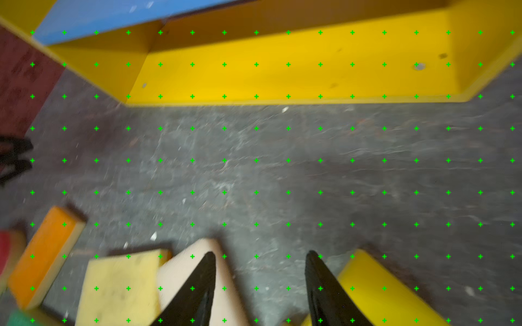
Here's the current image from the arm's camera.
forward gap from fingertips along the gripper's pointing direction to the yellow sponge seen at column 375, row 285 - 21 mm
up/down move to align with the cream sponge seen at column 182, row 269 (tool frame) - Down by 101 mm
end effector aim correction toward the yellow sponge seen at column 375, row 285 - Right by 91 mm, down by 56 mm
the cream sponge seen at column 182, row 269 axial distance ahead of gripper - 64 mm
